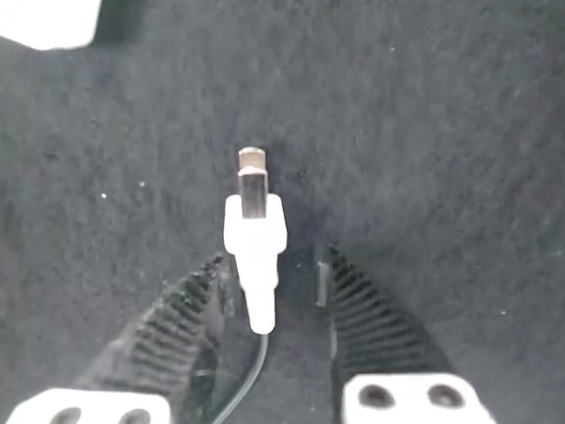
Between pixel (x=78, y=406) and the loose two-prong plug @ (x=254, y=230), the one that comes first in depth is pixel (x=78, y=406).
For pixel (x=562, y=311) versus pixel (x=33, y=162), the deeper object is pixel (x=562, y=311).
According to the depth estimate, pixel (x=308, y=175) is 111 millimeters from the camera.
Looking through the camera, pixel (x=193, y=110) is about 104 millimeters away.
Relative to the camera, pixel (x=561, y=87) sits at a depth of 106 millimeters.
